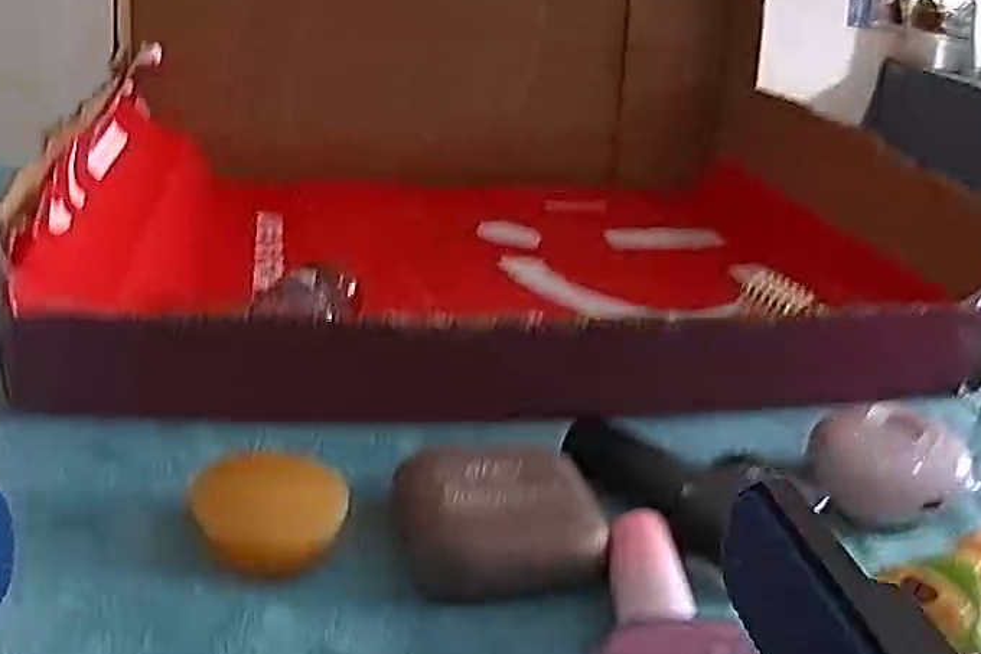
Input: Does the yellow-orange egg-shaped sponge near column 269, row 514 have a width larger than 2 cm? Format: JSON
Output: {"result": true}
Input: Does the yellow-orange egg-shaped sponge have to shift right or left so it's in the horizontal middle of the photo? Format: JSON
Output: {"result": "right"}
